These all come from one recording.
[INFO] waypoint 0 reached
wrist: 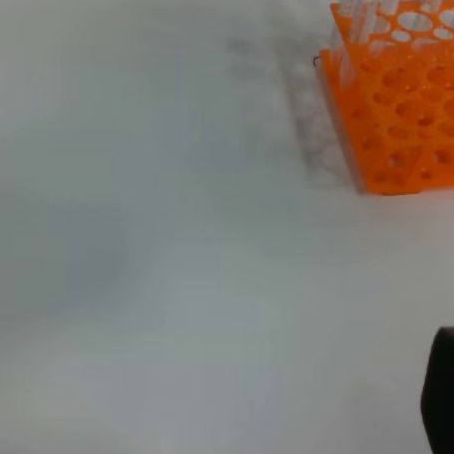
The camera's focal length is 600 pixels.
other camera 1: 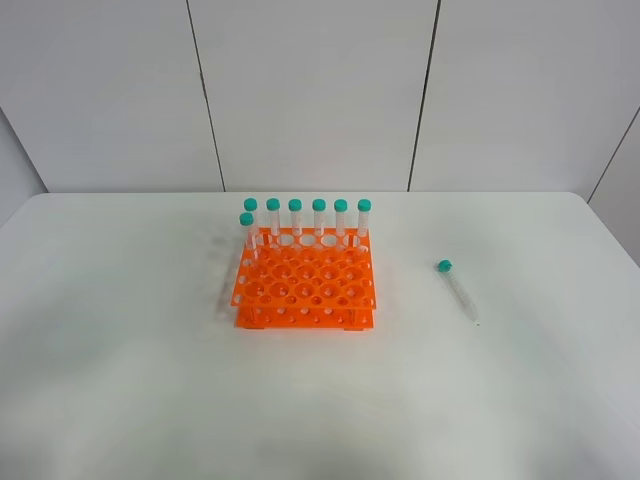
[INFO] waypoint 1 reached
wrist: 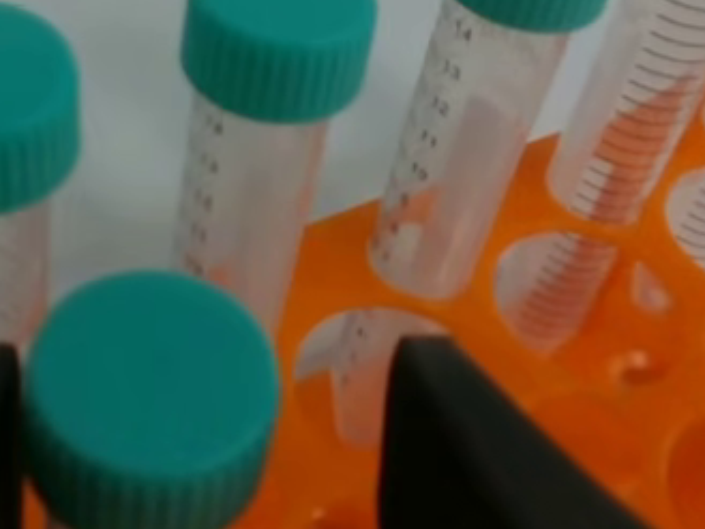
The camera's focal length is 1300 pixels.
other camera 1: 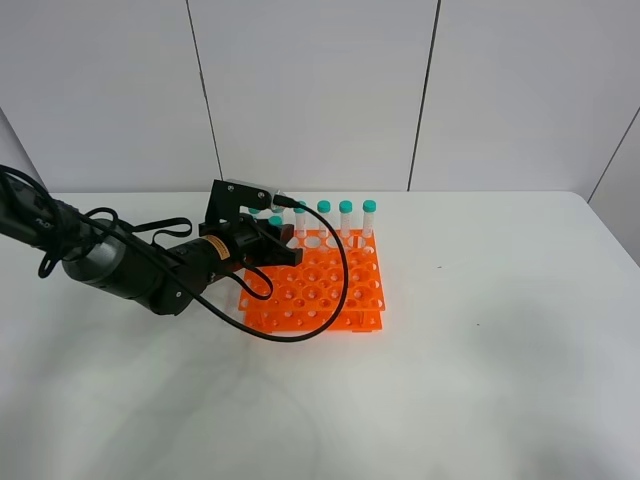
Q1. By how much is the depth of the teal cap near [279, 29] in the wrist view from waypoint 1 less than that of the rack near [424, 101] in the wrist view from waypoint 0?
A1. 25.9 cm.

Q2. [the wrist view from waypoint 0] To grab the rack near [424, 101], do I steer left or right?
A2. Right.

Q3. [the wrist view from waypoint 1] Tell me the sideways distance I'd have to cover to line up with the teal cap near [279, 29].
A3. 0.8 cm right.

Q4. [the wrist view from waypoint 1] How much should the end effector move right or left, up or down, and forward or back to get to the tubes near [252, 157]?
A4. 0.6 cm right, then 1.2 cm up, then 3.7 cm forward.

